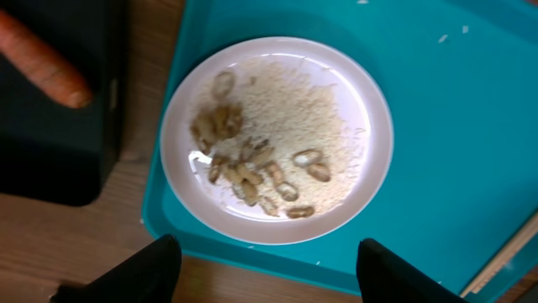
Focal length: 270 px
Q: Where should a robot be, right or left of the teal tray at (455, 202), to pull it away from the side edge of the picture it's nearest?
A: left
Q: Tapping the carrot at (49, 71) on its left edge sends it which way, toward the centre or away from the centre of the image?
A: toward the centre
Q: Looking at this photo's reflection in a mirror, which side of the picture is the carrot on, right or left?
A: right
